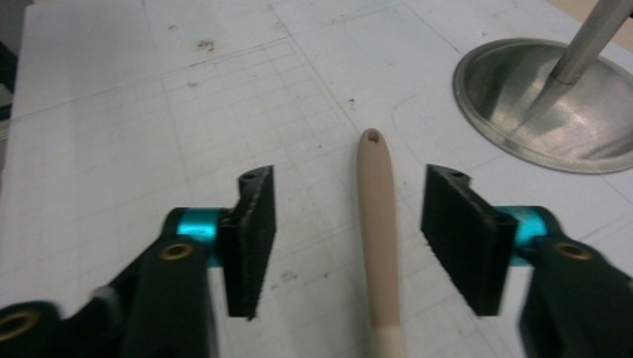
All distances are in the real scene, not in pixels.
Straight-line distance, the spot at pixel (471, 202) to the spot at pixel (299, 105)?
197mm.

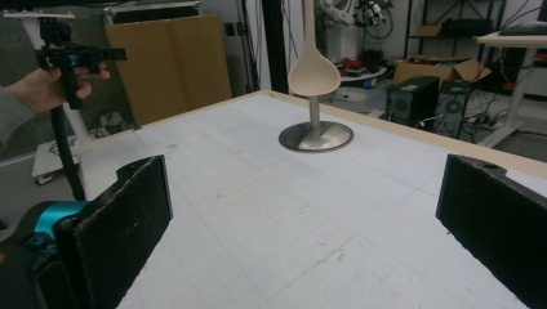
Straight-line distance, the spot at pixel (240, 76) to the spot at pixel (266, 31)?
988mm.

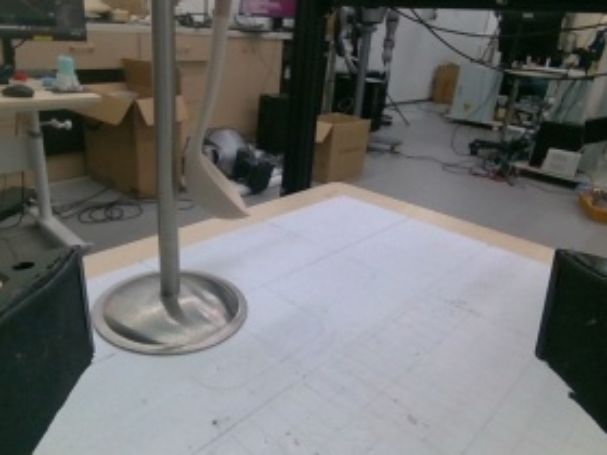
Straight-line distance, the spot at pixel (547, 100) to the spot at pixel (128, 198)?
3182mm.

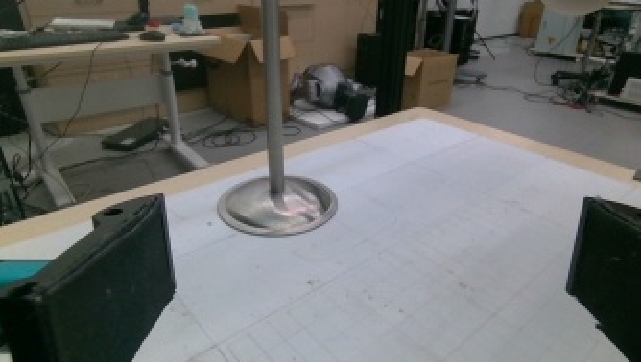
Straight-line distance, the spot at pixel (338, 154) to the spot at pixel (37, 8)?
2158mm.

